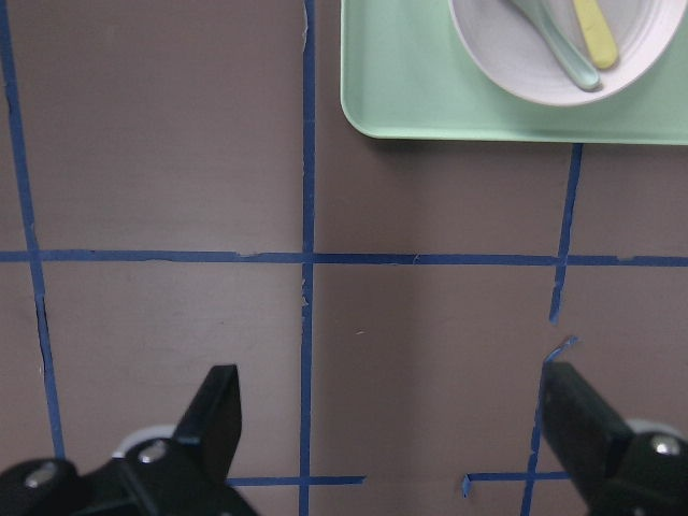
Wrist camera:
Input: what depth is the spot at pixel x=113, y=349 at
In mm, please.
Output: 462 millimetres or so.
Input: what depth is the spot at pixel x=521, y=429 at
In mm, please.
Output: 514 millimetres or so.
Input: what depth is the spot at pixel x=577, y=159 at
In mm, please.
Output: 448 millimetres or so.
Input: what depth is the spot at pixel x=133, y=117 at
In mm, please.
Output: 413 millimetres or so.
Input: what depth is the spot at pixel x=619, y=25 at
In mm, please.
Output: 417 millimetres or so.
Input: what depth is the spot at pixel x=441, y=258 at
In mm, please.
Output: 462 millimetres or so.
